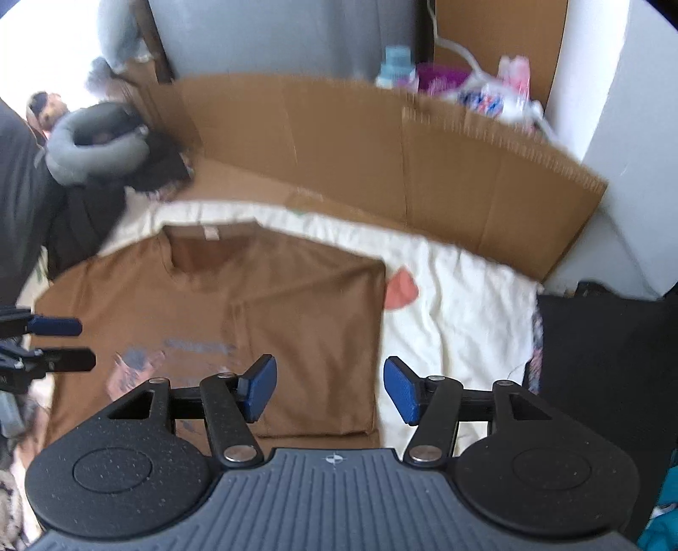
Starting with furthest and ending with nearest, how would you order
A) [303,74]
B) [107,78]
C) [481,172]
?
1. [107,78]
2. [303,74]
3. [481,172]

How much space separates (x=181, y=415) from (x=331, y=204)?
490 mm

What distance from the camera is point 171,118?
23.58 inches

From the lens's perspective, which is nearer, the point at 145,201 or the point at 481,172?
the point at 481,172

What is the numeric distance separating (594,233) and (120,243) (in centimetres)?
76.6

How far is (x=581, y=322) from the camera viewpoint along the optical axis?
0.262 m

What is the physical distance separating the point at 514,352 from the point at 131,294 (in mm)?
576

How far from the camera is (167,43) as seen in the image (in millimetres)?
438

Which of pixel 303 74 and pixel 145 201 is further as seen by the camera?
pixel 145 201

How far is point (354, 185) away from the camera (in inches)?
18.65

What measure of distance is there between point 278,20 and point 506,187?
1.299ft

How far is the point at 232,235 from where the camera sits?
1.578ft

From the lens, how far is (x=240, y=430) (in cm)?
6.2

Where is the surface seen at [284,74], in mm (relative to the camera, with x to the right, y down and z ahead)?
(-75, -311, 387)

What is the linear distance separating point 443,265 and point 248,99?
16.42 inches

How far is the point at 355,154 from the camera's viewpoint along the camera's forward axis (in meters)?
0.422

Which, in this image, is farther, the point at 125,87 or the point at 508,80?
the point at 125,87

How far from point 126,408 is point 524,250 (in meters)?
0.429

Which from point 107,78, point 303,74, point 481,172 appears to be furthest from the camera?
point 107,78

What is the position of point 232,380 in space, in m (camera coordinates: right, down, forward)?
(-0.031, 0.029, 0.087)

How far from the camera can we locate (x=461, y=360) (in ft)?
1.151

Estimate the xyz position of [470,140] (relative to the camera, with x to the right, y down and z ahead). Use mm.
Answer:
(139, -147, 276)

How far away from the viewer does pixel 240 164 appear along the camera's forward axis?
62.0 centimetres
